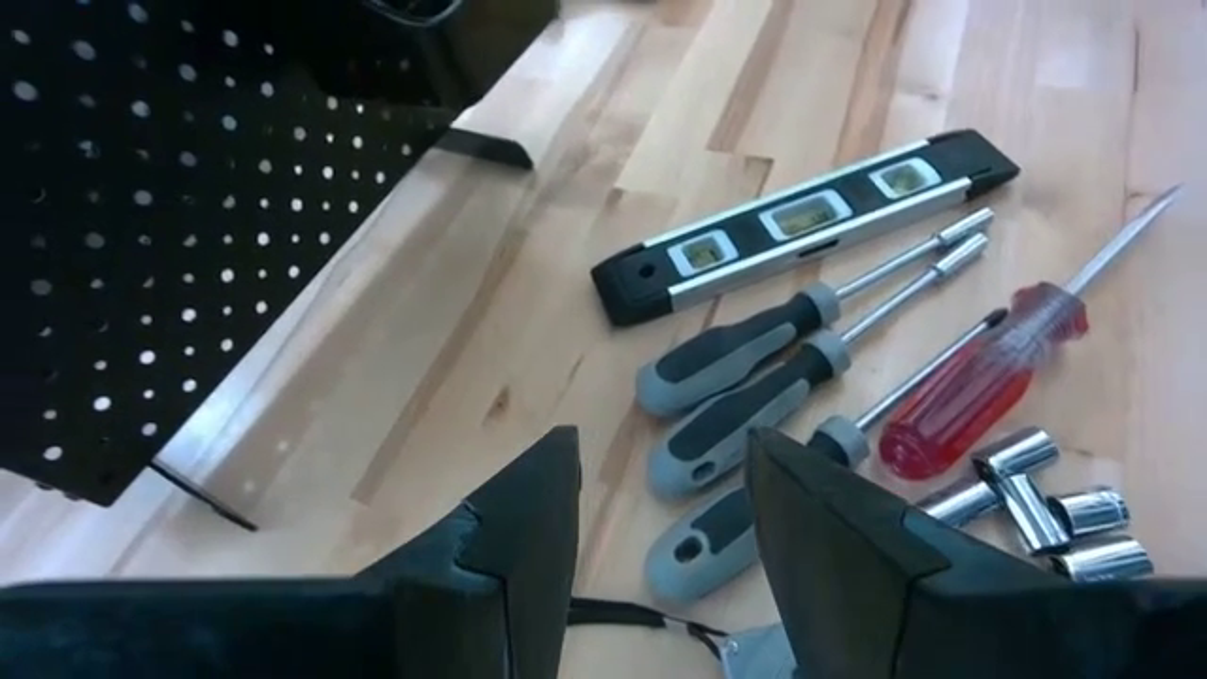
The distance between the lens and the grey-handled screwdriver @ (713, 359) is 0.267 m.
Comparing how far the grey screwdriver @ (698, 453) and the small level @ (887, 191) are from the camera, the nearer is the grey screwdriver.
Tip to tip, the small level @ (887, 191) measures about 0.228 m.
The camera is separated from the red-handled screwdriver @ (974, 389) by 0.244 m.
